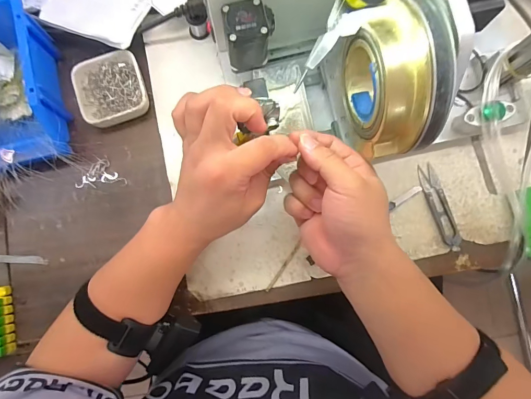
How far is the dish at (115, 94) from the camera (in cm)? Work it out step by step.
Edges: (97, 56), (120, 124)
True size: about 9.0 cm
Apparent size = sqrt((120 - 97)^2 + (124 - 56)^2) = 72 px
Focal length: about 330 px
Depth = focal length * true size / apparent size = 330 * 9.0 / 72 = 41.2 cm
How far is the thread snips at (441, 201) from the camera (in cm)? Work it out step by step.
Edges: (423, 166), (457, 251)
True size: about 11.1 cm
Apparent size = sqrt((457 - 423)^2 + (251 - 166)^2) = 92 px
Depth = focal length * true size / apparent size = 330 * 11.1 / 92 = 39.8 cm
